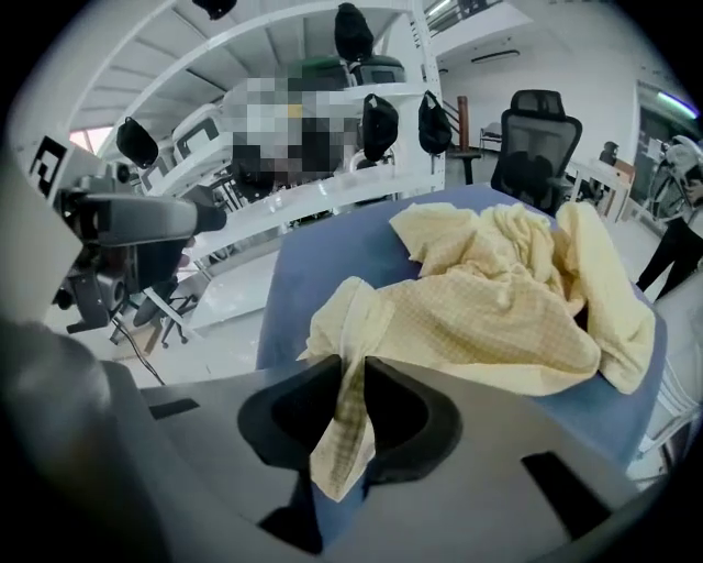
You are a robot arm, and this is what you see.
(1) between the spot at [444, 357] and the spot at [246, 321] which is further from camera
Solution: the spot at [246, 321]
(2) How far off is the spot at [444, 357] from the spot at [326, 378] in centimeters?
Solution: ~11.6 centimetres
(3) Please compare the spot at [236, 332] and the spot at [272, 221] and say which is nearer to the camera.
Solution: the spot at [272, 221]
